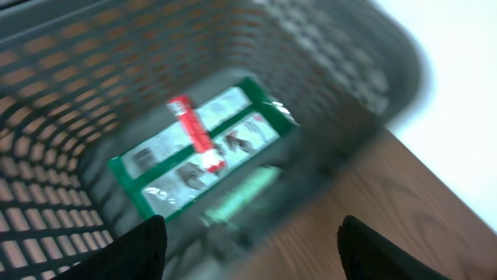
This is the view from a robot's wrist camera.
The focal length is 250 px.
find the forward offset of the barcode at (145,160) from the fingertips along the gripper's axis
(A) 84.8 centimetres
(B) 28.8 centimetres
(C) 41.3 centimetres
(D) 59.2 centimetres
(B) 28.8 centimetres

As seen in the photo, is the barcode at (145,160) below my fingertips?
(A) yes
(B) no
(B) no

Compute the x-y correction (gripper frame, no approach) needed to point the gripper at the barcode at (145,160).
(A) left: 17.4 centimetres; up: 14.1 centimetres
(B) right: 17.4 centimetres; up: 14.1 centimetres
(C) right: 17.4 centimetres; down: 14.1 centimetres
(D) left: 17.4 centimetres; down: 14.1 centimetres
(D) left: 17.4 centimetres; down: 14.1 centimetres

